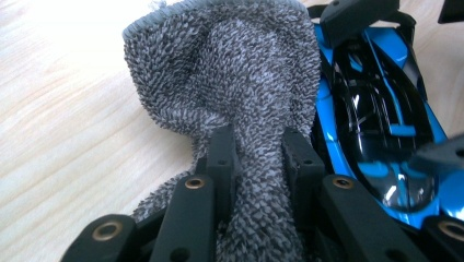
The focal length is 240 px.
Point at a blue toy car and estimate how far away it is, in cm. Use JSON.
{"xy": [375, 122], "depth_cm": 10.6}
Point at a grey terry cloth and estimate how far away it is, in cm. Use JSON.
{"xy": [222, 54], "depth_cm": 9.2}
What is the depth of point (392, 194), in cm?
9.9
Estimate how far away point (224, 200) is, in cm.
6.8
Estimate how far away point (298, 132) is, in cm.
8.9
